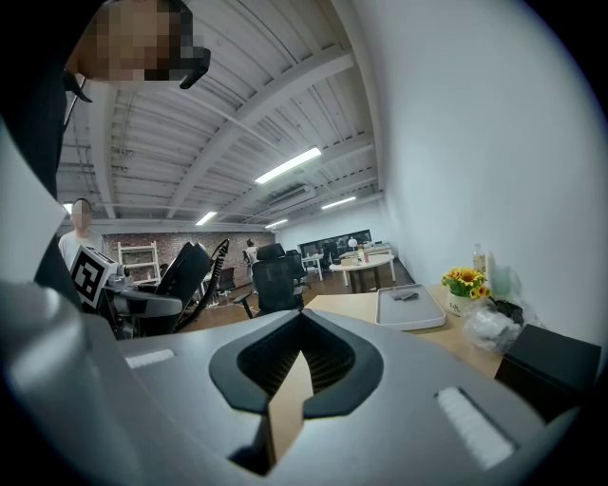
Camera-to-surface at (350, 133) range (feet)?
Around 7.4ft

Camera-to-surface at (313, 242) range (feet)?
Around 15.9ft

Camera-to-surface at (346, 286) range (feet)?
Around 10.4ft

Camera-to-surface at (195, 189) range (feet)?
Around 9.5ft

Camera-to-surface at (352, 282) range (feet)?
Around 7.4ft

